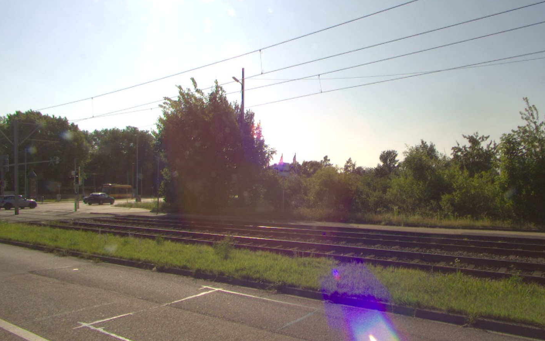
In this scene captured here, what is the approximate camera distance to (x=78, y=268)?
27.3 feet

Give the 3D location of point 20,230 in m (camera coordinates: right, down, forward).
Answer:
(-9.53, 2.22, 15.10)

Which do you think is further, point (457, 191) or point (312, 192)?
point (312, 192)

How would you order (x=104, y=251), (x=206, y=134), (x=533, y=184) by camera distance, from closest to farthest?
(x=104, y=251) → (x=533, y=184) → (x=206, y=134)

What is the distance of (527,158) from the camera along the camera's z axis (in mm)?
18037

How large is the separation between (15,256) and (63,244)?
60.3 inches

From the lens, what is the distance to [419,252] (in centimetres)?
1042

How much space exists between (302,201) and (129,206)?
896 inches

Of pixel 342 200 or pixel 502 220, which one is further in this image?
pixel 342 200

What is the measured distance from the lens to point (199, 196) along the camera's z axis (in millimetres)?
33549

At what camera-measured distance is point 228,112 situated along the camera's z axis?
3099cm

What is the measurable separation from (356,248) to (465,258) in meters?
2.98

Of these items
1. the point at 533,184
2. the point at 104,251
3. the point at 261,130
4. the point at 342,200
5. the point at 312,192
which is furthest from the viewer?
the point at 261,130

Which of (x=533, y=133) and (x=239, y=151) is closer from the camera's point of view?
(x=533, y=133)

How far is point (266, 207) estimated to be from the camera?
93.5ft

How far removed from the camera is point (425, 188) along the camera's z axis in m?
22.7

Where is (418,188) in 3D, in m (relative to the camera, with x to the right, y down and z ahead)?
(9.15, 1.09, 23.20)

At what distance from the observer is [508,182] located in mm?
17970

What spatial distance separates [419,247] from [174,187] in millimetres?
28353

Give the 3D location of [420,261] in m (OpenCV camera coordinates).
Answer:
(3.77, 2.24, 9.34)

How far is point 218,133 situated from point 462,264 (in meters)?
22.7

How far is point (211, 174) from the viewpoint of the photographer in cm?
3158

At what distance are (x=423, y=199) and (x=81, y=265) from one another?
771 inches
